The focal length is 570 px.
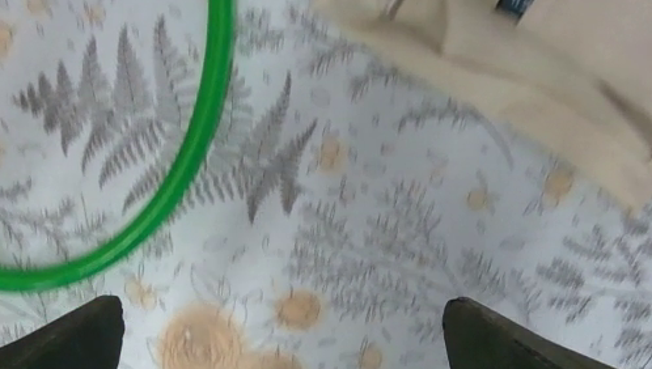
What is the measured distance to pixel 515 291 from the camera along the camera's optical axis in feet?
0.960

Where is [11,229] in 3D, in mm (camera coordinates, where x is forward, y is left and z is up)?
(286, 166, -23)

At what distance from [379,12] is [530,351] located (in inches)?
7.80

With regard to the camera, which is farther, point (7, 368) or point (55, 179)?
point (55, 179)

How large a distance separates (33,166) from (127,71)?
71 millimetres

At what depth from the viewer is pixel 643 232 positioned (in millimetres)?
296

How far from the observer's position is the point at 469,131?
0.296 meters

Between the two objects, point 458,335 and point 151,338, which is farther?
point 151,338

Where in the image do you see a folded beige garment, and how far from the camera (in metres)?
(642,37), 0.259 metres

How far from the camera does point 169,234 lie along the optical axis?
28.8 centimetres

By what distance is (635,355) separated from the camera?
29.3 cm

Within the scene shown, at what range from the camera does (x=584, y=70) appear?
0.868 ft

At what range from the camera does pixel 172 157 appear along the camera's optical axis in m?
0.291

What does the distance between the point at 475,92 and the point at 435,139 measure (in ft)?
0.097

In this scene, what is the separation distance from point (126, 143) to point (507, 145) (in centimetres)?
19.5

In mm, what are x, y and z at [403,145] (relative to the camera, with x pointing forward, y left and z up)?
(295, -39, 19)

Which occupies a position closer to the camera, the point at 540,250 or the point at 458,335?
the point at 458,335

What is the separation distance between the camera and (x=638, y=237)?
0.296 metres
